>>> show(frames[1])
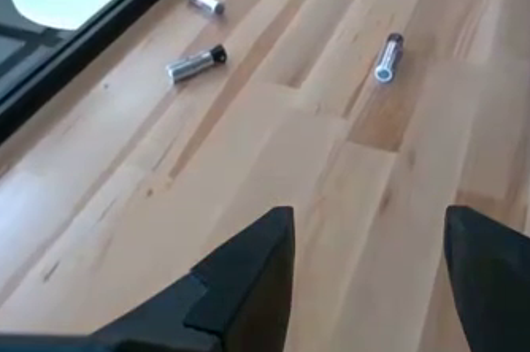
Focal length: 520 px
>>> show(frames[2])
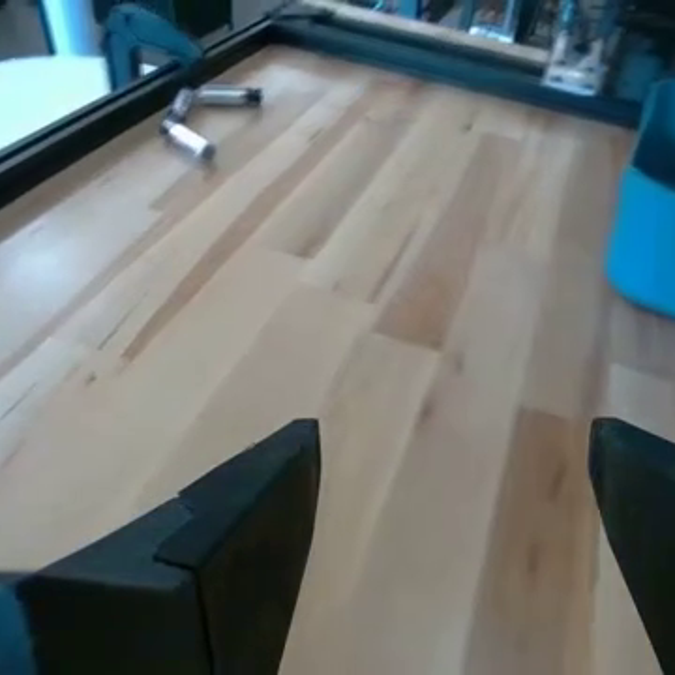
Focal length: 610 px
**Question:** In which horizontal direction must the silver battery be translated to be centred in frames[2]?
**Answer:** Right.

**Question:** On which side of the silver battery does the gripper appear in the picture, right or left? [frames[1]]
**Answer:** Left.

